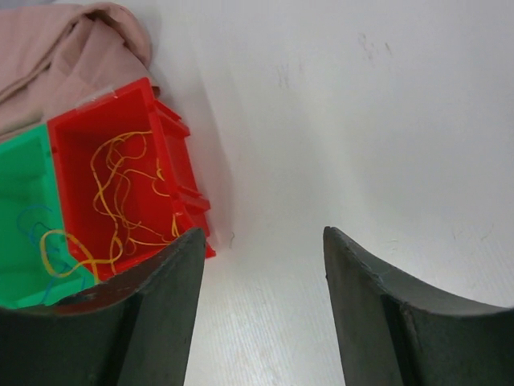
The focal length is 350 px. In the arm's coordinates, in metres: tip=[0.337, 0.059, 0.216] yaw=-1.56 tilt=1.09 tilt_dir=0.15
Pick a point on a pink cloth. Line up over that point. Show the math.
Pink cloth: at (20, 62)
Spot straight below the gripper: (318, 246)
Error right in the picture ≈ -0.325 m
Error up in the picture ≈ 0.210 m
Picture right, in the arm's axes = (cos(yaw), sin(yaw)) = (cos(-1.56), sin(-1.56)) = (0.011, -1.000)
Picture up, in the arm's axes = (-sin(yaw), cos(yaw)) = (1.000, 0.011)
Move = error right * picture right + error up * picture up = -0.325 * (0.011, -1.000) + 0.210 * (1.000, 0.011) = (0.206, 0.327) m
Target = tip + move = (0.337, 0.059) + (0.206, 0.327) = (0.543, 0.386) m
Length of the move = sqrt(0.206^2 + 0.327^2) = 0.386 m
Lined up already (within 0.02 m)? 0.386 >= 0.02, so no
